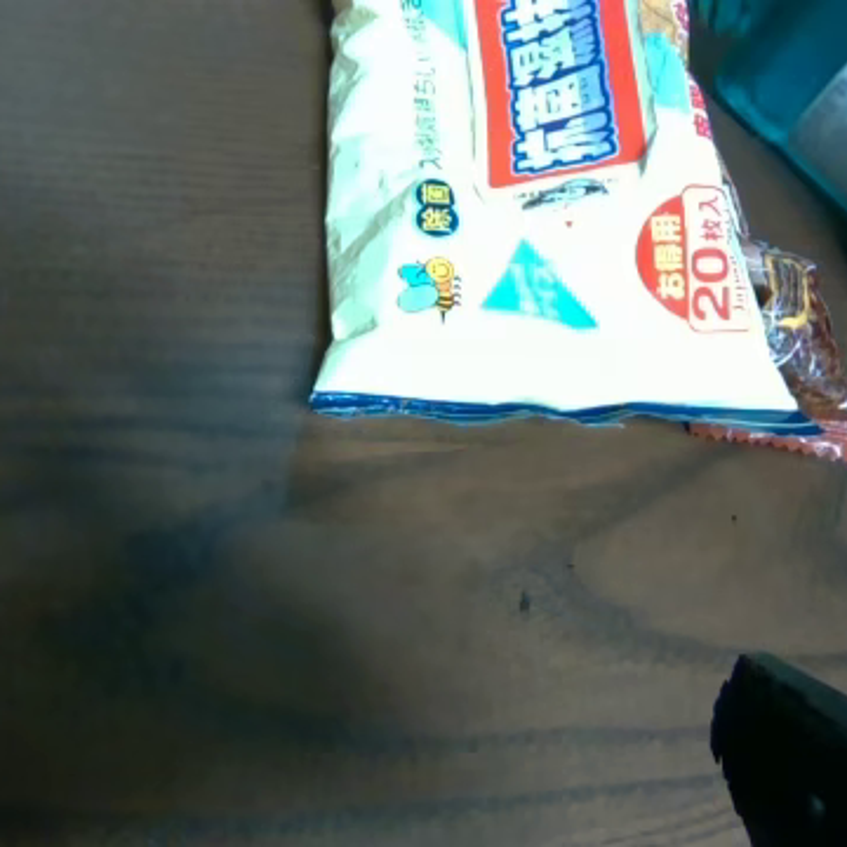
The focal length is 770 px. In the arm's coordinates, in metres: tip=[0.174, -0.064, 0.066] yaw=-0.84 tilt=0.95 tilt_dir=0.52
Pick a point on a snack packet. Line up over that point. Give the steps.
Snack packet: pixel (542, 250)
Where the gripper would land: (236, 738)
Error right in the image ≈ 0.063 m
Error up in the image ≈ 0.113 m
Image right, in the arm's axes = (cos(yaw), sin(yaw)) = (cos(-0.84), sin(-0.84)) = (0.667, -0.745)
Image up, in the arm's axes = (-sin(yaw), cos(yaw)) = (0.745, 0.667)
Move = error right × image right + error up × image up = 0.063 × (0.667, -0.745) + 0.113 × (0.745, 0.667) = (0.126, 0.028) m
New position = tip + move = (0.174, -0.064) + (0.126, 0.028) = (0.300, -0.036) m
Distance to move = √(0.126² + 0.028²) = 0.129 m
Lined up already (within 0.02 m)? 0.129 ≥ 0.02, so no
